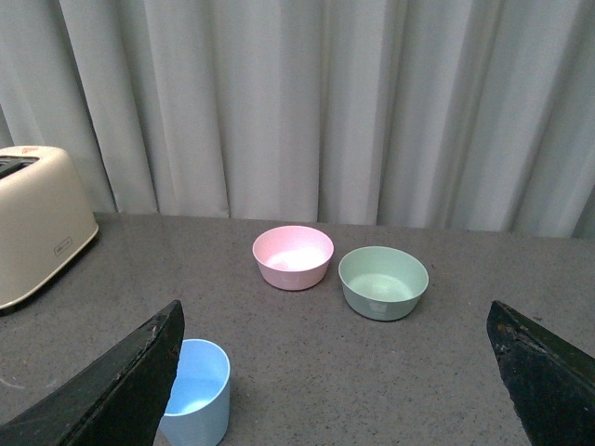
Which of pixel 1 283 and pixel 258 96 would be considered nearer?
pixel 1 283

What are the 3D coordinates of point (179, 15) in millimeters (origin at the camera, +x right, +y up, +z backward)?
(-171, 307, -530)

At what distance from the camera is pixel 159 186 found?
2.336 ft

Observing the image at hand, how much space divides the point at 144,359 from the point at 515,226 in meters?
0.79

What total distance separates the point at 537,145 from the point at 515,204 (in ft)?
0.37

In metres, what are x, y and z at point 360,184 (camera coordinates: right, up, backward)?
(0.111, 0.077, -0.664)

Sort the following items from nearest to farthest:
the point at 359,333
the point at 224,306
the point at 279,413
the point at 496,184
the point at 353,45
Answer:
the point at 279,413 → the point at 359,333 → the point at 224,306 → the point at 353,45 → the point at 496,184

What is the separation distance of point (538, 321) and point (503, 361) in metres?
0.47

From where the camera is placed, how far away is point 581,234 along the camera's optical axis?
0.69 meters

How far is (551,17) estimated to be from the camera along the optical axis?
519 mm

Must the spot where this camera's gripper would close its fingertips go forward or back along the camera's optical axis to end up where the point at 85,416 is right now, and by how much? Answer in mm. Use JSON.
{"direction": "back", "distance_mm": 39}

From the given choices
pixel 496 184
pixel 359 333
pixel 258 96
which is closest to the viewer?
pixel 359 333

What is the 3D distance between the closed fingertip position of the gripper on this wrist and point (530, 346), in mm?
48

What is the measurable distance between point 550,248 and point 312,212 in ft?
1.36

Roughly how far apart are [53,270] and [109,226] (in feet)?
0.53

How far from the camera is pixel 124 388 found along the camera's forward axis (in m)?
0.07

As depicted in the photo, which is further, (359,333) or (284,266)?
(284,266)

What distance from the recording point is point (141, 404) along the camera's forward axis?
7.8 cm

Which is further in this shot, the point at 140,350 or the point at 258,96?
the point at 258,96

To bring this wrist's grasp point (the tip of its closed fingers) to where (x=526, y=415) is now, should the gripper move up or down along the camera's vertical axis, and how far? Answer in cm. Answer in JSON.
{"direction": "down", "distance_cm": 2.1}

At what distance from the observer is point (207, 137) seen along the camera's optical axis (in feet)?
2.07

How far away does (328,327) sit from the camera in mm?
469

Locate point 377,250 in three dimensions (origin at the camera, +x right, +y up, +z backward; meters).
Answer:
(0.117, -0.034, -0.545)

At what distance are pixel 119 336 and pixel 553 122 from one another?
741mm

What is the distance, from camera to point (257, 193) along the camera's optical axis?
68.8cm

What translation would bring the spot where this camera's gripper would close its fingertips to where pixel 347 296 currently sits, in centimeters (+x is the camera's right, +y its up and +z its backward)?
(5.7, -7.0, -39.1)

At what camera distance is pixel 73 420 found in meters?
0.06
